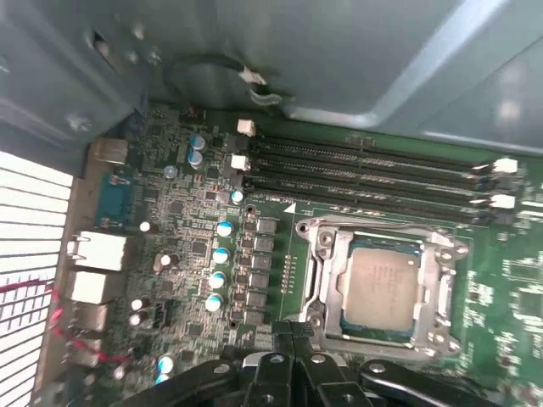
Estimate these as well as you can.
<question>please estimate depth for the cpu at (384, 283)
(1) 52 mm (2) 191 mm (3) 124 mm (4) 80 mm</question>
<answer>(2) 191 mm</answer>
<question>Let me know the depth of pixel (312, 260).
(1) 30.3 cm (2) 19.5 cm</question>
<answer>(2) 19.5 cm</answer>
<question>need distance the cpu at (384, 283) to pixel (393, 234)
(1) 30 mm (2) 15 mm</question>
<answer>(1) 30 mm</answer>
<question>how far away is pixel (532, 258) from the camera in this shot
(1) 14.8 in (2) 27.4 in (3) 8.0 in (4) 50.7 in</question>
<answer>(3) 8.0 in</answer>
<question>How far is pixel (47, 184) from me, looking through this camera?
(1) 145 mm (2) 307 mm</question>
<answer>(1) 145 mm</answer>
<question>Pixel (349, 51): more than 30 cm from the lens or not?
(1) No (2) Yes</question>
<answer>(1) No</answer>
